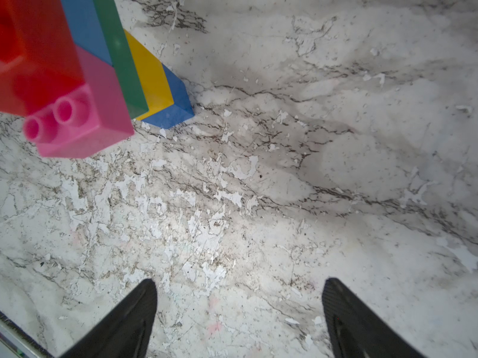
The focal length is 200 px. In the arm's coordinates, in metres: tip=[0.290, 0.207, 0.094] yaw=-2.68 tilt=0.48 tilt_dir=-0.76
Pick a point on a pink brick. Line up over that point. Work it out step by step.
Pink brick: at (86, 121)
Where the gripper would land: (252, 236)
Error right in the picture ~ -0.045 m
Error up in the picture ~ 0.068 m
Picture right, in the arm's axes = (cos(yaw), sin(yaw)) = (cos(-2.68), sin(-2.68)) = (-0.895, -0.445)
Picture up, in the arm's axes = (-sin(yaw), cos(yaw)) = (0.445, -0.895)
Move = error right * picture right + error up * picture up = -0.045 * (-0.895, -0.445) + 0.068 * (0.445, -0.895) = (0.071, -0.041) m
Goal = tip + move = (0.290, 0.207) + (0.071, -0.041) = (0.361, 0.166) m
Length of the move = sqrt(0.071**2 + (-0.041)**2) = 0.082 m
Already lined up (within 0.02 m)? 0.082 >= 0.02, so no
